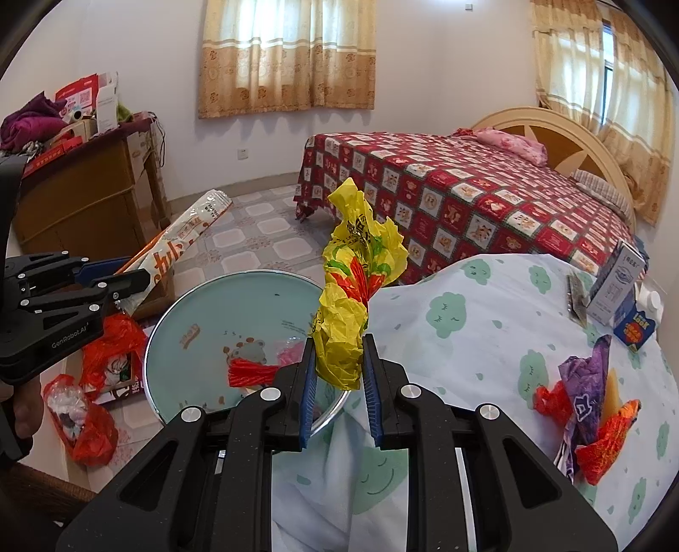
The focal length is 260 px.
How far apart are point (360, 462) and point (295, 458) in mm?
64

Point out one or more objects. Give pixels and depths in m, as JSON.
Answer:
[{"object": "basin", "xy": [238, 306], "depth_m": 0.334}, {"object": "crumpled yellow plastic bag", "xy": [354, 289], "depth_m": 0.125}]

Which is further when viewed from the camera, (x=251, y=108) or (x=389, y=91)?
(x=389, y=91)

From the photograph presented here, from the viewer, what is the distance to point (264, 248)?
1433 mm

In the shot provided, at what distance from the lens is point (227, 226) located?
5.268ft

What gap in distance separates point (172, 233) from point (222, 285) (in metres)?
0.118

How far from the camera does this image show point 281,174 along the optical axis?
2140mm

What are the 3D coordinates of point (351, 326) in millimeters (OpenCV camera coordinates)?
(7, 20, 111)

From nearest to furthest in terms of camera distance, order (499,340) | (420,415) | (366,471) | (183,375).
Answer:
1. (420,415)
2. (366,471)
3. (499,340)
4. (183,375)

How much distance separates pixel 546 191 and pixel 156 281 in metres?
1.328

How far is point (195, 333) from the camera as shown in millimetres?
297

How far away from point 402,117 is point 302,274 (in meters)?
2.195

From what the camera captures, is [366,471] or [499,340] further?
[499,340]

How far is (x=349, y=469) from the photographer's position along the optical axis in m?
0.168

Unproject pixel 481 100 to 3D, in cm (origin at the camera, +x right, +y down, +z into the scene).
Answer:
(153.3, -186.4, 195.6)

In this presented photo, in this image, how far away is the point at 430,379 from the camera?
19.1 cm

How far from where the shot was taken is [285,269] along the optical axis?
4.237 feet

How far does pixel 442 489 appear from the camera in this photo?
0.039m
